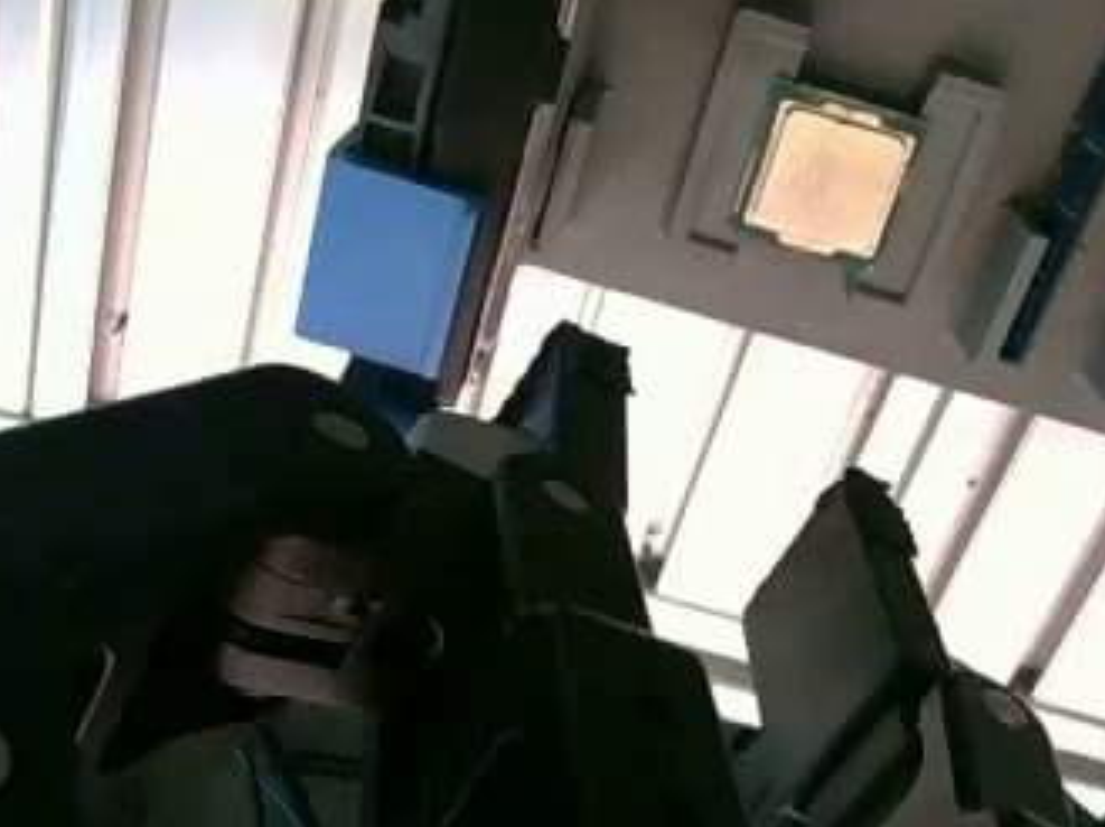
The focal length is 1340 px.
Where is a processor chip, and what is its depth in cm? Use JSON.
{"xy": [827, 173], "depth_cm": 30.5}
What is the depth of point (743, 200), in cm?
31.1
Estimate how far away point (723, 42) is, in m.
0.30
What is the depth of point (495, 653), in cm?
10.1
